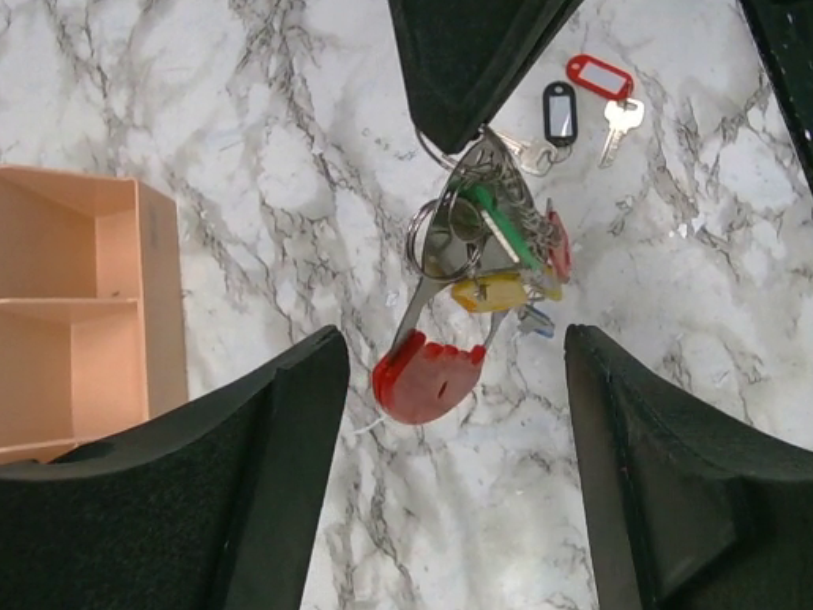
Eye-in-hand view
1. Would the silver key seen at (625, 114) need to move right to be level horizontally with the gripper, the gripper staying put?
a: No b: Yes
a
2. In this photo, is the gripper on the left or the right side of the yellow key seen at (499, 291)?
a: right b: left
b
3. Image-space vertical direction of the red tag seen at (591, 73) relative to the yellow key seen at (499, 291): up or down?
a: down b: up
b
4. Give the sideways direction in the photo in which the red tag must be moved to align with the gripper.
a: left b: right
a
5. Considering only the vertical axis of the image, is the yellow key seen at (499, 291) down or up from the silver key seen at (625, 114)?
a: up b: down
b
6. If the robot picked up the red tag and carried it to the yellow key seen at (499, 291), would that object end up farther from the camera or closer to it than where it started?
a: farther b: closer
b
